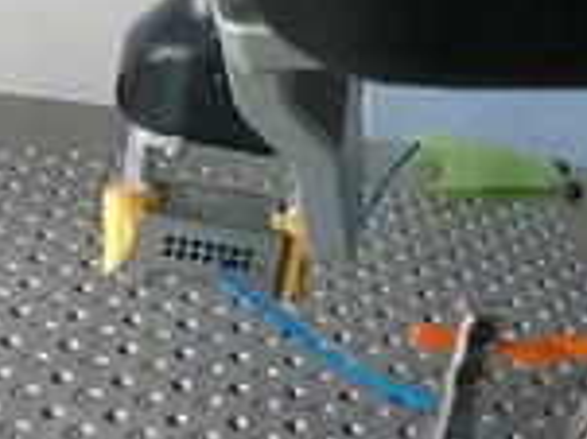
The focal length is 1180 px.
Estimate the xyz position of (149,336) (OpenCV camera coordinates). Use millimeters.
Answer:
(-53, 44, 464)

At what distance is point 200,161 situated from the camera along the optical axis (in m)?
0.383

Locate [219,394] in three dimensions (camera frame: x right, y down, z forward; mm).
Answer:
(-26, 62, 433)

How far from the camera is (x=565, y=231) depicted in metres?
0.594

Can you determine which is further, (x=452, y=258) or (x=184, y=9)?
(x=452, y=258)

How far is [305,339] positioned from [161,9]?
0.157m

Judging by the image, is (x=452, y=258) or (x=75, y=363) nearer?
(x=75, y=363)

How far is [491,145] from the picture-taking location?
66.1 centimetres

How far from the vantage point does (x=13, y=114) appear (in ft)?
2.043

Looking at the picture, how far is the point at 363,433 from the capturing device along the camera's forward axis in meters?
0.423

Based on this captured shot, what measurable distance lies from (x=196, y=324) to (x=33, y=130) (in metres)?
0.185

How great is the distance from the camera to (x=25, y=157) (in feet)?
1.909

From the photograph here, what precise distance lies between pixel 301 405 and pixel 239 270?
75 mm

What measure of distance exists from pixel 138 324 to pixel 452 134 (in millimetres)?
294

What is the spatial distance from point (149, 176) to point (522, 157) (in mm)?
328

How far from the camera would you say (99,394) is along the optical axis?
16.80 inches

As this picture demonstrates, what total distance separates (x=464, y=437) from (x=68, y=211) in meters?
0.378

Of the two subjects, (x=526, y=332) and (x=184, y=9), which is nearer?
(x=184, y=9)

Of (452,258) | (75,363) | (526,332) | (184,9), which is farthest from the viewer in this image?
(452,258)

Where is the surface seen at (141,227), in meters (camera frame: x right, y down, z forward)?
(-0.046, 0.002, 0.376)

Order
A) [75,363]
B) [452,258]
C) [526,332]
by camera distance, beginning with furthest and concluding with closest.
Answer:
[452,258] > [526,332] > [75,363]

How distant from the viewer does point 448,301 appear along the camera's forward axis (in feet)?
1.685

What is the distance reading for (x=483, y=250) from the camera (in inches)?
22.09
